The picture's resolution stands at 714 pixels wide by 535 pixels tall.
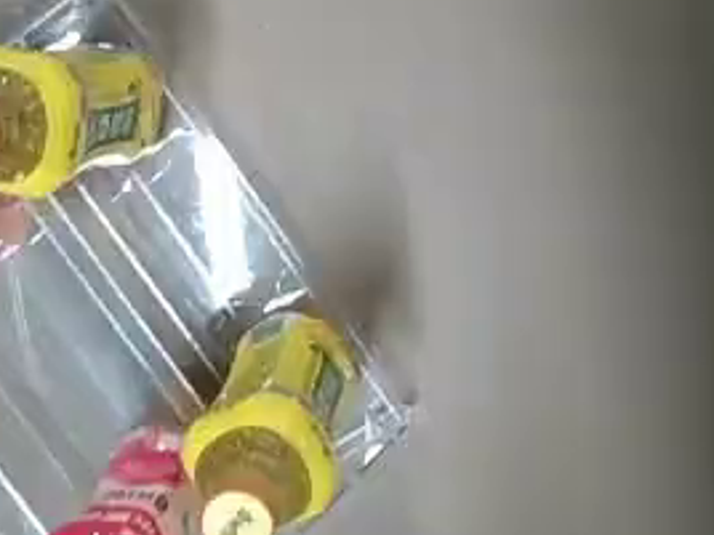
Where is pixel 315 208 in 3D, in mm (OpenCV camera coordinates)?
(-24, -34, 602)

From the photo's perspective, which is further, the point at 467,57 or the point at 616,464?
the point at 616,464

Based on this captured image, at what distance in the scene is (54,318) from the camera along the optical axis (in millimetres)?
626

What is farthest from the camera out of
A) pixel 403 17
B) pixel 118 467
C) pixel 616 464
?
pixel 616 464

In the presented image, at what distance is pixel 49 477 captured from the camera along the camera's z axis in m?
0.648

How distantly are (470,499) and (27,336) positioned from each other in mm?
288

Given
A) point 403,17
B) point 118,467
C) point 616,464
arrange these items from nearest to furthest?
1. point 118,467
2. point 403,17
3. point 616,464

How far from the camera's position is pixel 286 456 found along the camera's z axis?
440 mm

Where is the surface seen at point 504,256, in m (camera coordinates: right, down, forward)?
(0.085, -0.006, 0.600)

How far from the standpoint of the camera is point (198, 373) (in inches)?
24.70

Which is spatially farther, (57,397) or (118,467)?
(57,397)

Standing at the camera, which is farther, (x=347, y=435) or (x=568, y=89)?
(x=347, y=435)

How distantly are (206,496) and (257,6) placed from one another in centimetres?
28.7

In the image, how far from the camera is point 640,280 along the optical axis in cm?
59.7

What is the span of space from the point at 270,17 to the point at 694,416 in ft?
1.107

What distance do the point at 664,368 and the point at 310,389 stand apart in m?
0.229

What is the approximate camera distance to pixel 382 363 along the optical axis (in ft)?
2.029

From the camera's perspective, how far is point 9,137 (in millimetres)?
400

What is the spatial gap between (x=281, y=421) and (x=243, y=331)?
17.9cm

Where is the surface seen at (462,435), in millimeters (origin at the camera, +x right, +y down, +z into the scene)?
(63, 101, 624)

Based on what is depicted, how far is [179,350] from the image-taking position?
2.051 feet

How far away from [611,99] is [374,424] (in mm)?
234

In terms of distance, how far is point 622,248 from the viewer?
0.594 meters
